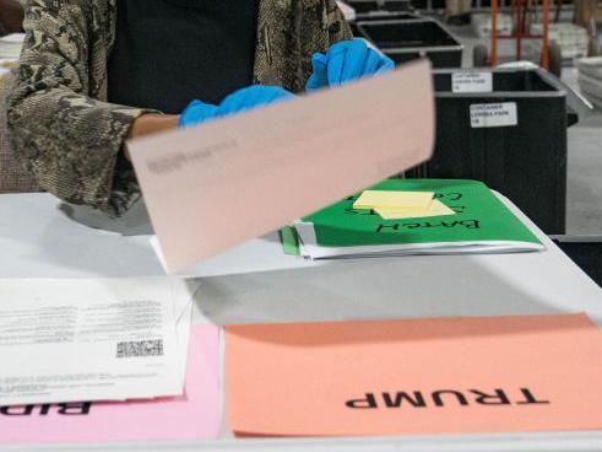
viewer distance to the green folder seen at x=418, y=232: 1.44 metres
